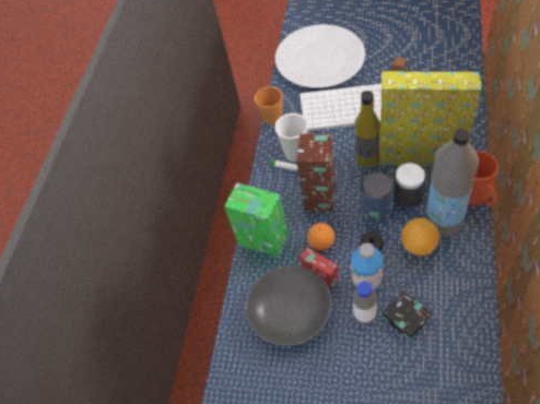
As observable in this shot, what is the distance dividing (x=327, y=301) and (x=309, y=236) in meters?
0.160

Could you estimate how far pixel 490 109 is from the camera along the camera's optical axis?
198.6 cm

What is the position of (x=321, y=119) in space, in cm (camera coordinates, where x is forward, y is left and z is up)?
(156.4, -13.9, 22.1)

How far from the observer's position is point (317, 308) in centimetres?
127.5

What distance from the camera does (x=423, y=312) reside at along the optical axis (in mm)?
1213

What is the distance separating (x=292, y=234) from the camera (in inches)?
55.09

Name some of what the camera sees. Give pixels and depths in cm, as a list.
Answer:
- bowl (289, 305): 129.4 cm
- plate (320, 56): 171.7 cm
- box (320, 266): 126.1 cm
- bottle (452, 183): 117.2 cm

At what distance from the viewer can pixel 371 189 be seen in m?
1.307

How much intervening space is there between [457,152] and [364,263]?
29.4 cm

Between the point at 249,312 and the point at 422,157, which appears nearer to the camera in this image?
the point at 249,312

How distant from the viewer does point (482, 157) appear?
1.343 metres

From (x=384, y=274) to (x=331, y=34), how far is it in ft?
2.642

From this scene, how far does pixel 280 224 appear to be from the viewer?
1.322 meters

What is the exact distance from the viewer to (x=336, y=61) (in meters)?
1.697

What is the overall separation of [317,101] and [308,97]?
26mm

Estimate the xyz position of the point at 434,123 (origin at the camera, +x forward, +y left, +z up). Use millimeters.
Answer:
(1323, -377, 180)
